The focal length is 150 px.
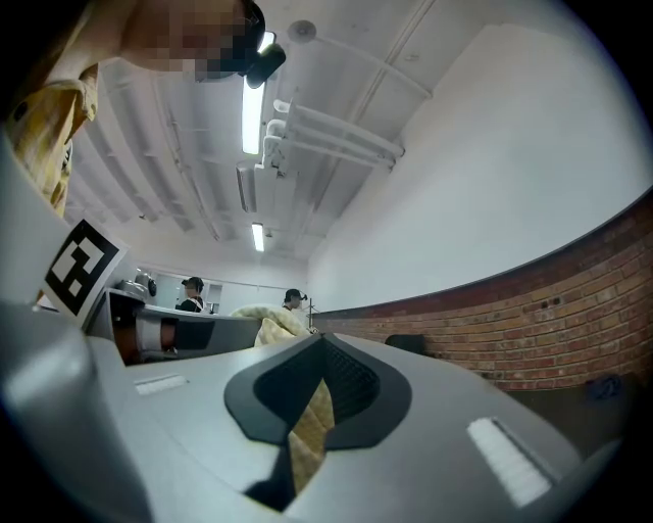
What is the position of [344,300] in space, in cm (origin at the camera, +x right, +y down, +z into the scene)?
(26.7, 62.6, 223.1)

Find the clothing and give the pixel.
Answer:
(309,429)

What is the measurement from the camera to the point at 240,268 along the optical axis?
418.4cm

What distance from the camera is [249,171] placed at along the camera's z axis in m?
1.597

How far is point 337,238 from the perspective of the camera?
9.319ft

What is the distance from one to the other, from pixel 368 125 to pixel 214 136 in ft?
6.950

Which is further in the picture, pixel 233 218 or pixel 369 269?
pixel 233 218

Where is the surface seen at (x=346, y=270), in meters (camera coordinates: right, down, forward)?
(0.305, 0.175, 2.321)

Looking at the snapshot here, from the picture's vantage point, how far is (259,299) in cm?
403.0

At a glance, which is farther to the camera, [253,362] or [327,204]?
[327,204]

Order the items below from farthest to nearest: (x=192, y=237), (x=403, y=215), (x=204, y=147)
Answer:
(x=192, y=237), (x=204, y=147), (x=403, y=215)

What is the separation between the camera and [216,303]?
3852 millimetres

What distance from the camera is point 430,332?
1.013 metres

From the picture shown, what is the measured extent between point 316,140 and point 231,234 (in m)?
3.687

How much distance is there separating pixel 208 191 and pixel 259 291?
111.58 inches

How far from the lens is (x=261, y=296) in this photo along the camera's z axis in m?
4.081

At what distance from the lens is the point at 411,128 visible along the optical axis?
119.1cm

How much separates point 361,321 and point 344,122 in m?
2.257
